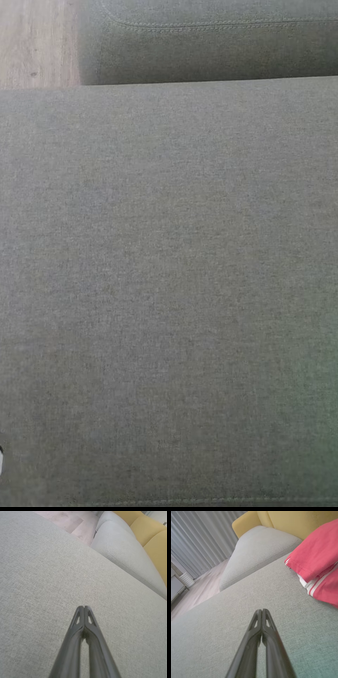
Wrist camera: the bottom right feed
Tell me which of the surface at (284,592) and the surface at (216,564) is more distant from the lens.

the surface at (216,564)

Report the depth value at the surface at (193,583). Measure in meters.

3.472 meters

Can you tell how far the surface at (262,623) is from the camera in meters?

0.082 meters

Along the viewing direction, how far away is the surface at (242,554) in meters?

0.845 meters

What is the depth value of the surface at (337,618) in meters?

0.140 meters

